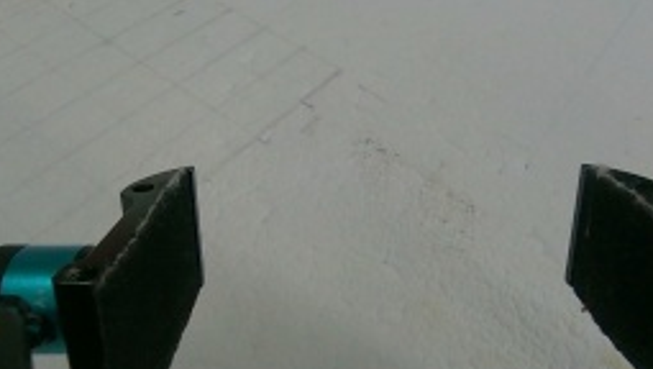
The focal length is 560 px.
**From where this photo was taken, how far away is the surface at (116, 88)? Use inches. Leave out the unit.**
7.7

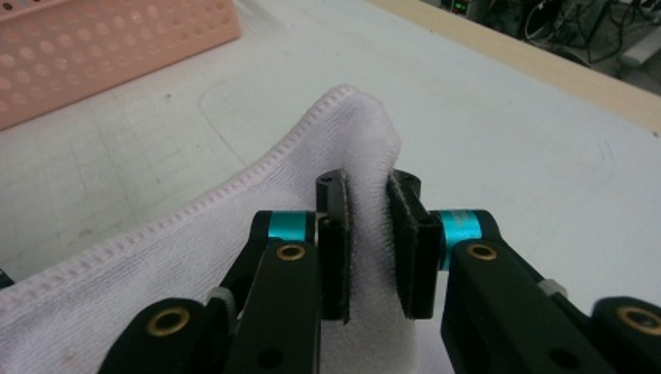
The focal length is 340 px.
**From where this photo was taken, how far away is the surface at (613, 218)? Use inches. Leave out the unit.**
7.5

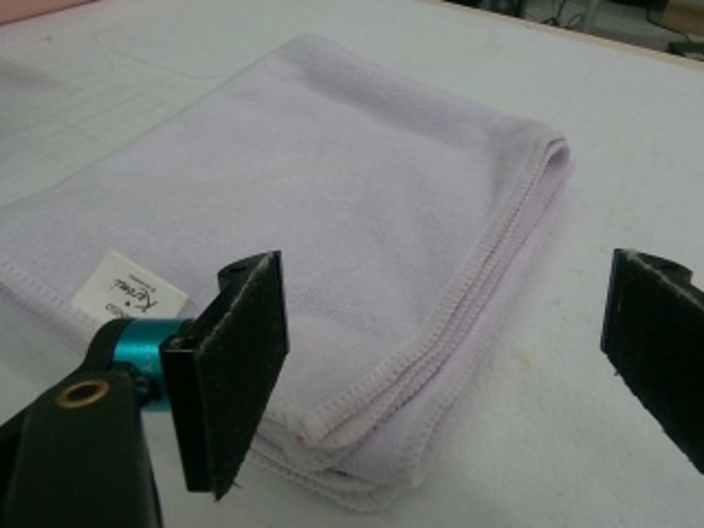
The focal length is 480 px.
**From where this photo was taken, how far away is the surface at (232, 276)? Use inches. Leave out the unit.**
3.8

